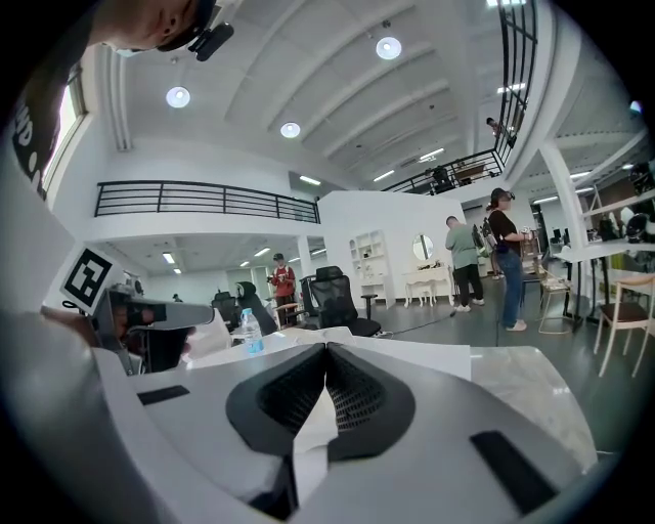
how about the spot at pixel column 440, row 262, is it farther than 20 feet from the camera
no
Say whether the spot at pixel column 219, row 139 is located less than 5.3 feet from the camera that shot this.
no
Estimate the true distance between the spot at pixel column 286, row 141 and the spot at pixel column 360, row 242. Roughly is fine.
15 feet
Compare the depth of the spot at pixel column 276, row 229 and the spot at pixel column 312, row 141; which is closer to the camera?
the spot at pixel column 276, row 229
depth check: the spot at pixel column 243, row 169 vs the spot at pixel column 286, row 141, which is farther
the spot at pixel column 286, row 141
